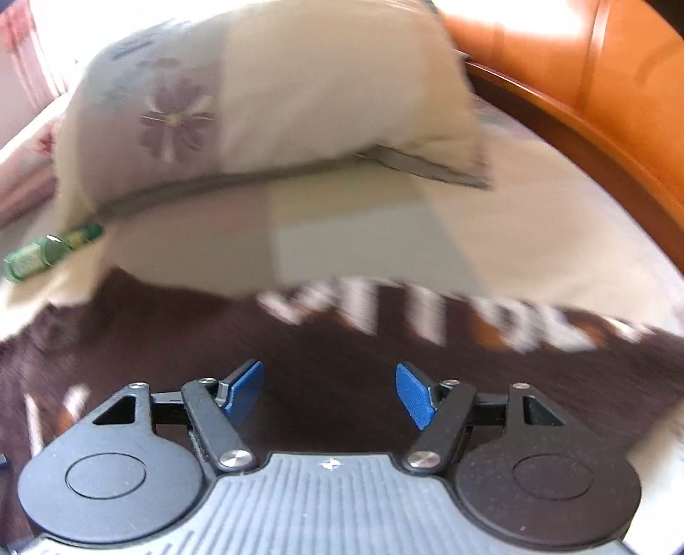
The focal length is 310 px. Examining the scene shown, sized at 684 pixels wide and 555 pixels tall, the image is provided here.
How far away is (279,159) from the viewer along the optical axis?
0.36 metres

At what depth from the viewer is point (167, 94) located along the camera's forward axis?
29.9 cm

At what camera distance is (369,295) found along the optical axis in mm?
231

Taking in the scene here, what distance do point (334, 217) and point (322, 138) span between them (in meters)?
0.11

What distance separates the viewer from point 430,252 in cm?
26.5

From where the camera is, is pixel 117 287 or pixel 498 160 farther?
pixel 498 160

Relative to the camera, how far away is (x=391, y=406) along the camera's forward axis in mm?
177

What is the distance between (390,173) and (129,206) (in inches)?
14.25

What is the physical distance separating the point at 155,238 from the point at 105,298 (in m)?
0.10

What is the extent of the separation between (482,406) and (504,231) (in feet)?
0.80

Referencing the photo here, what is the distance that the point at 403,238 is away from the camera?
27.9 centimetres

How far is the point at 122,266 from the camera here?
0.30m

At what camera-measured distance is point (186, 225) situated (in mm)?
333

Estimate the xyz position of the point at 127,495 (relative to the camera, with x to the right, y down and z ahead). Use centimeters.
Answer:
(-3.4, 3.5, 3.7)

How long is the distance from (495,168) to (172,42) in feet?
1.46

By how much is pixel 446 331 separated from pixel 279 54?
333 millimetres

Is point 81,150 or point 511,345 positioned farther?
point 81,150

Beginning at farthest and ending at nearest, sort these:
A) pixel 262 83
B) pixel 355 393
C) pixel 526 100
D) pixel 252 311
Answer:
pixel 526 100 > pixel 262 83 > pixel 252 311 > pixel 355 393

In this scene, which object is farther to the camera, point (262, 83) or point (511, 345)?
point (262, 83)

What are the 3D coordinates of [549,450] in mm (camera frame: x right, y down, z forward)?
(46, 34, 49)

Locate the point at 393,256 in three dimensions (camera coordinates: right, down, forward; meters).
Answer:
(0.053, -0.027, 0.265)

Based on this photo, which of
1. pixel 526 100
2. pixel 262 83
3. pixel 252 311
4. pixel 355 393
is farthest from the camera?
pixel 526 100

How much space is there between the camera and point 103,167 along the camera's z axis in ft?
1.11
